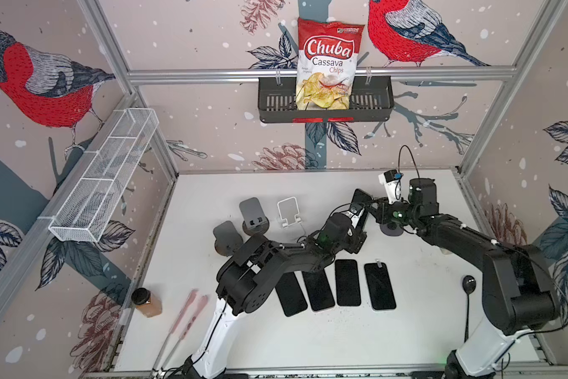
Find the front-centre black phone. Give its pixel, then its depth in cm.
(378, 278), 94.3 cm
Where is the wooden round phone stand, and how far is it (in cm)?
(255, 221), 101.1 cm
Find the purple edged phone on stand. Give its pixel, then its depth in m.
(320, 296), 0.902 m
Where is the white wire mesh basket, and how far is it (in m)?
(82, 212), 0.715 m
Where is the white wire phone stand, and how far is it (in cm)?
(288, 209), 99.7 cm
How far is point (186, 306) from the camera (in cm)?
86.7
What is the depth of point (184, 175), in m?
1.246
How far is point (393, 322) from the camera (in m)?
0.865
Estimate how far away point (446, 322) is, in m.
0.854
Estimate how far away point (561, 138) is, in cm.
79.0
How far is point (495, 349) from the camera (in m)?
0.555
